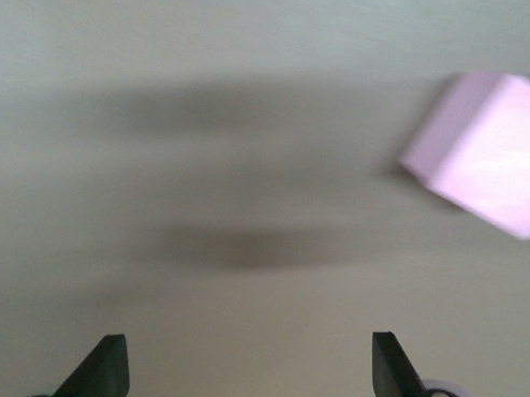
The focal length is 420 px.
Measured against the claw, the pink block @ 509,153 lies right.
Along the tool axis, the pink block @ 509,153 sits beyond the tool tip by 0.04 m.
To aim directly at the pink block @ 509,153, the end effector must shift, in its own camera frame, up.
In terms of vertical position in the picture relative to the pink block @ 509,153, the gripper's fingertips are further down.
